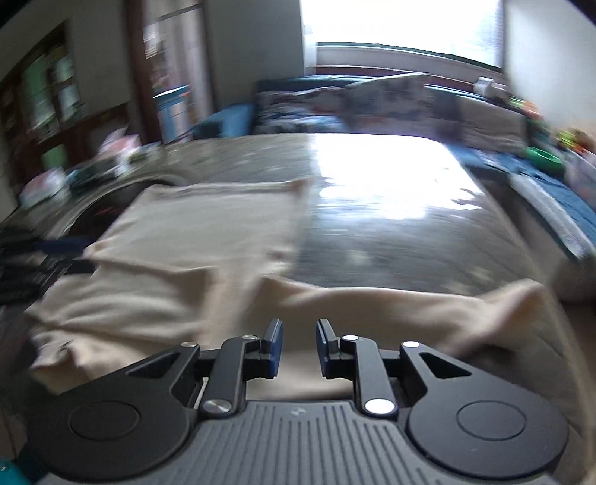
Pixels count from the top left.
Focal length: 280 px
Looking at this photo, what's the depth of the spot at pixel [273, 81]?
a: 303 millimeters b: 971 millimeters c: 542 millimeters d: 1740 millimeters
d: 1740 millimeters
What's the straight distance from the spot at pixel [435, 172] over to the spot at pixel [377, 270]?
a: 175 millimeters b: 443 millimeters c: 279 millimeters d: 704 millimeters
c: 279 millimeters
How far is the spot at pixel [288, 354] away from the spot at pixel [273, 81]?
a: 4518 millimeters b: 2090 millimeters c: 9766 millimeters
b: 2090 millimeters
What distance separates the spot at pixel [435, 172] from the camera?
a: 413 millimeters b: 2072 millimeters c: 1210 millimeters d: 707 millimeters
a: 413 millimeters
